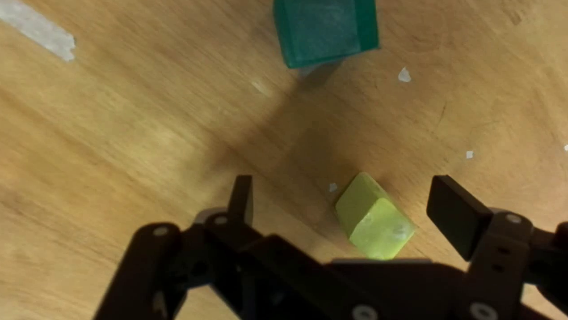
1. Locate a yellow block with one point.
(375, 218)
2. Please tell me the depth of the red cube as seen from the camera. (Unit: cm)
Not in frame
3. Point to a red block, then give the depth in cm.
Not visible
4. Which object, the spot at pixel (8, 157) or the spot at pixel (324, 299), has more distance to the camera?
spot at pixel (8, 157)
